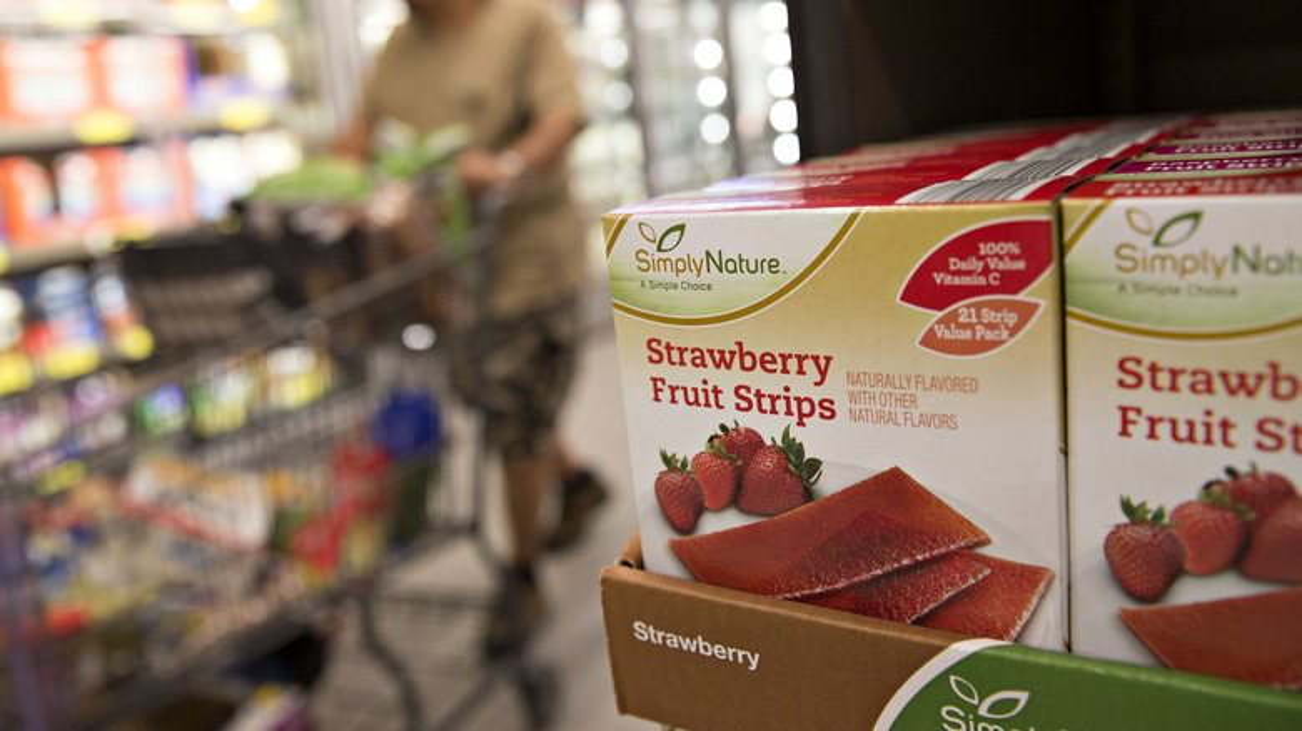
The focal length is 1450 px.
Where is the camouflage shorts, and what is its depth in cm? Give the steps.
Pixel: (519, 376)
Edge pixels: (493, 448), (548, 307)
Size in pixels = √((548 - 493)² + (448 - 307)²) = 151 px
True size ≈ 40.0 cm
Depth = focal length · true size / size in pixels = 1450 · 40.0 / 151 = 384.1 cm
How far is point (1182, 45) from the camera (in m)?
2.02
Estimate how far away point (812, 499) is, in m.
1.24
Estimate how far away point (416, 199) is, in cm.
335.5
